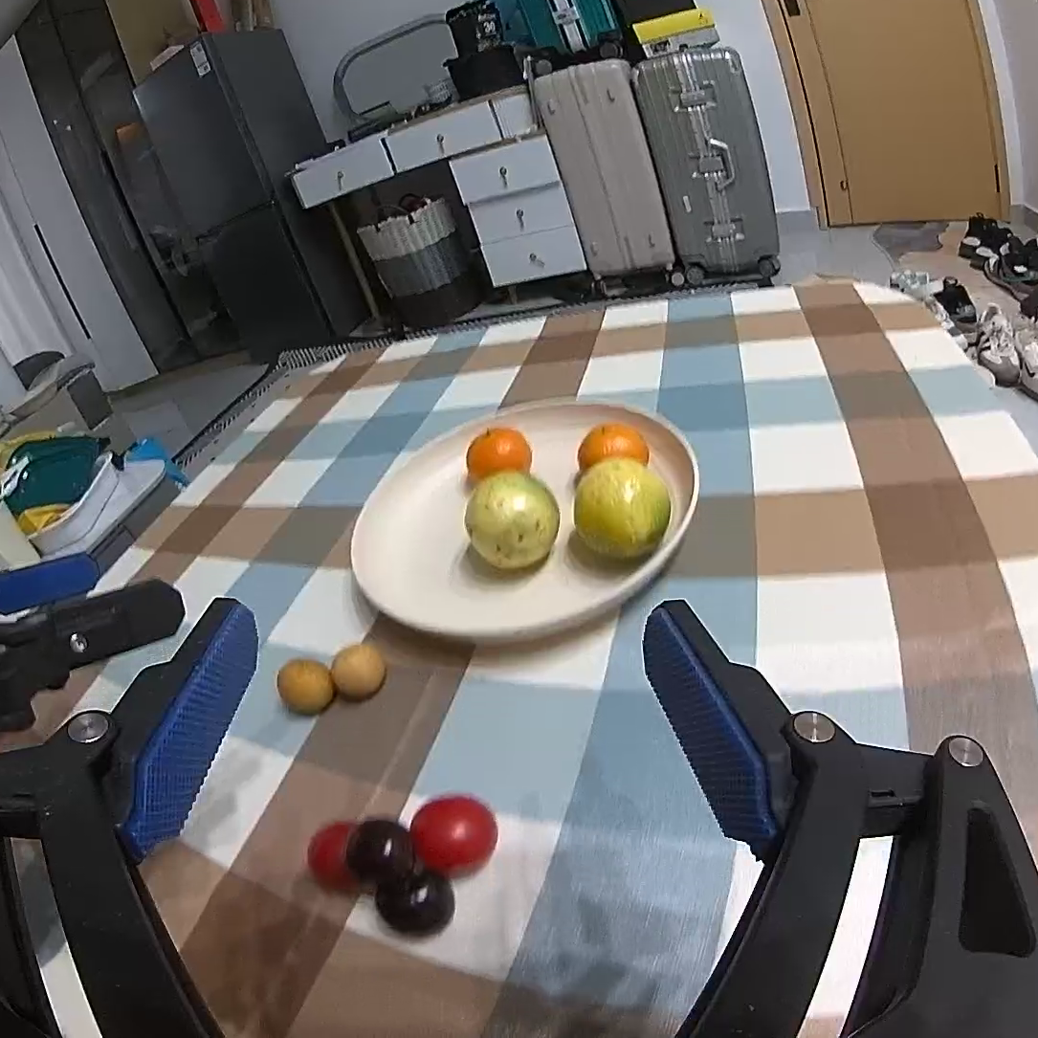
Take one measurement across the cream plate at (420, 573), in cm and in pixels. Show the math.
True size ≈ 22.1 cm
Edges: (356, 579), (697, 465)
Apparent size = √((697 − 356)² + (579 − 465)²) = 360 px
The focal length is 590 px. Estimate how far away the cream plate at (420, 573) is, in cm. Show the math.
Distance from the camera = focal length × true size / apparent size = 590 × 22.1 / 360 = 36.2 cm
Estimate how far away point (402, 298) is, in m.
2.726
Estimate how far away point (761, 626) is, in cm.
25.5
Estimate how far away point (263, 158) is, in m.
2.576
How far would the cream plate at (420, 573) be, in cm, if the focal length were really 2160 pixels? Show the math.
Distance from the camera = focal length × true size / apparent size = 2160 × 22.1 / 360 = 132.6 cm
